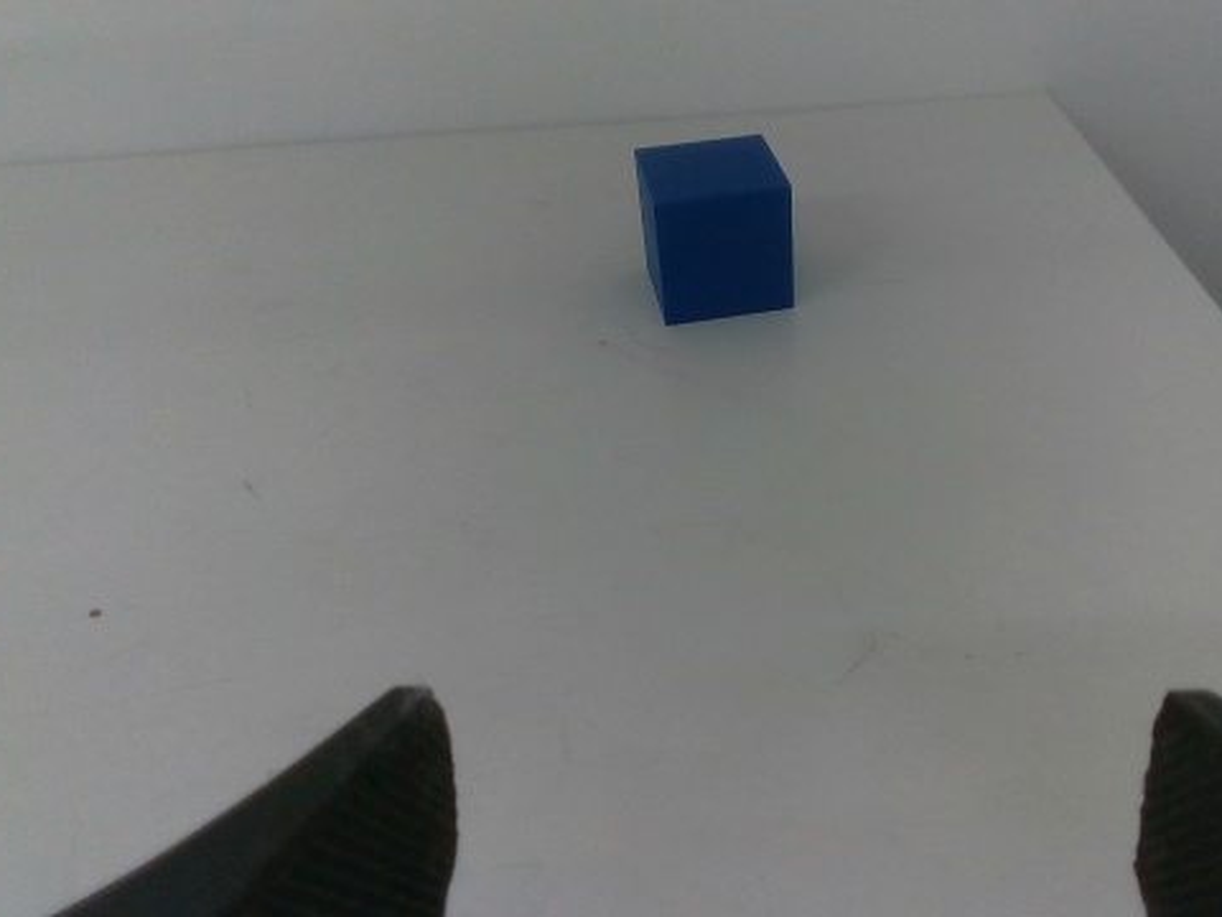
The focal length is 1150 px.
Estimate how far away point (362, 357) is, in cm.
43.7
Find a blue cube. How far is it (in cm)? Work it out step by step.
Location: (719, 227)
Endpoints: (707, 140), (729, 317)
Size in pixels = √((729 - 707)² + (317 - 140)²) = 178 px
Real size ≈ 7.0 cm
Depth = focal length × real size / size in pixels = 1150 × 7.0 / 178 = 45.2 cm
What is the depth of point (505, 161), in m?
0.59
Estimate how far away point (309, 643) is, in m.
0.32
